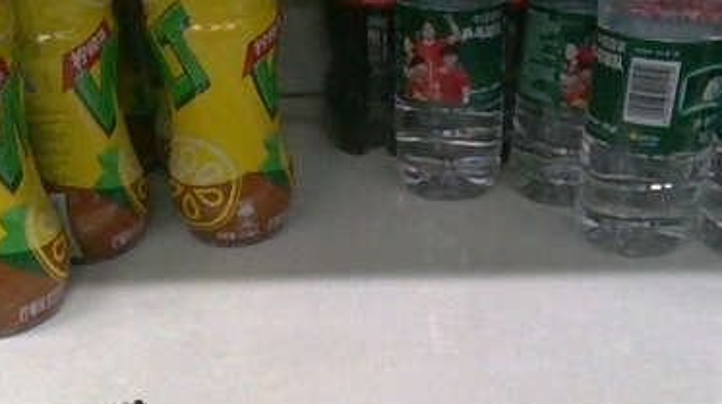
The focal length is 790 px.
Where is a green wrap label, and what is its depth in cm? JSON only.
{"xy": [655, 103], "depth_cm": 36.6}
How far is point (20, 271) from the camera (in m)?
0.335
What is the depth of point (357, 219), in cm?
45.1
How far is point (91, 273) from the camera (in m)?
0.395
